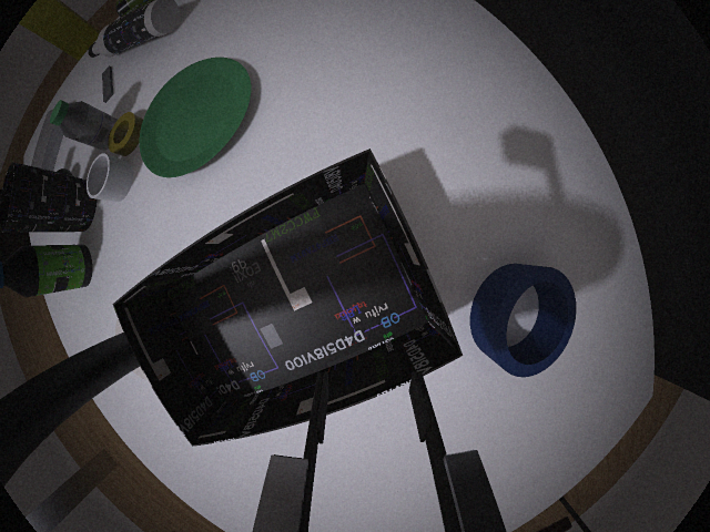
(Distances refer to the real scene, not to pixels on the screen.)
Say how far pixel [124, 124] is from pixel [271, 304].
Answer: 12 in
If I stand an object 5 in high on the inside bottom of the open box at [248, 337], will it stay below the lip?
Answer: nope
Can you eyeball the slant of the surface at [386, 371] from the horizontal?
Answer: 90°
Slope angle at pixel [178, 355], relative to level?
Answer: 90°
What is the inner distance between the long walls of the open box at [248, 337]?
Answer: 5 in
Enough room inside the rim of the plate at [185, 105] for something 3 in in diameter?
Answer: yep
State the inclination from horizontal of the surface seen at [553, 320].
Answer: 90°
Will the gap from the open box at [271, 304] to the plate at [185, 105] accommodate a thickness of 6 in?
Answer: nope
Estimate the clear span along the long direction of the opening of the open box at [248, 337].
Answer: 9 in
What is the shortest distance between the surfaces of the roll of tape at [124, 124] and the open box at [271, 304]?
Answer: 7 in
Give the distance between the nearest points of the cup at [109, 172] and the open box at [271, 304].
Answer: 5 in
